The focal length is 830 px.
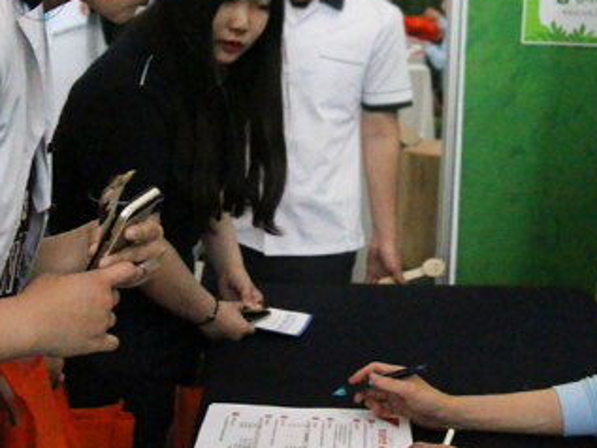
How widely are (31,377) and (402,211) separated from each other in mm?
2605

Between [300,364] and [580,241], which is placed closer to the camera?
[300,364]

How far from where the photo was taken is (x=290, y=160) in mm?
2086

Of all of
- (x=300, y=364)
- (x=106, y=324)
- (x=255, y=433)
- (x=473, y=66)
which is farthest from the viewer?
(x=473, y=66)

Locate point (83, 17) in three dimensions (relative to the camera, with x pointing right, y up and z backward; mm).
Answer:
(-1206, 1164, -4649)

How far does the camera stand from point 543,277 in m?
2.20

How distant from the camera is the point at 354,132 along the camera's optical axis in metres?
2.16

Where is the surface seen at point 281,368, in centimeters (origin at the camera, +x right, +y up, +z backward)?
(-2, -22, -129)

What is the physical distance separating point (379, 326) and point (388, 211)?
0.80 metres

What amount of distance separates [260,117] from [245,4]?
23 centimetres

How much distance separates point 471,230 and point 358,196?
0.31 meters

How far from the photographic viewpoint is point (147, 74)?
1258 millimetres

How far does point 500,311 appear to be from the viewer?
153 centimetres

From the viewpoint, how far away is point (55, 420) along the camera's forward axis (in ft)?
2.91

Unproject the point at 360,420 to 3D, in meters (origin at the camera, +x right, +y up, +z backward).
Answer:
(0.08, -0.26, -1.12)

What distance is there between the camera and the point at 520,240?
2168mm

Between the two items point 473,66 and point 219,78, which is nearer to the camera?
point 219,78

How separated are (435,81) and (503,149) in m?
2.31

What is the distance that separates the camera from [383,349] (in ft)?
4.40

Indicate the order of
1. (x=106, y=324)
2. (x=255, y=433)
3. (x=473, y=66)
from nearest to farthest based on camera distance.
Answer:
1. (x=106, y=324)
2. (x=255, y=433)
3. (x=473, y=66)

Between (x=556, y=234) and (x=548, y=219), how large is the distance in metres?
0.05

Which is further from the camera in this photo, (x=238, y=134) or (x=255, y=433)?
(x=238, y=134)

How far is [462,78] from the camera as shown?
2065 millimetres
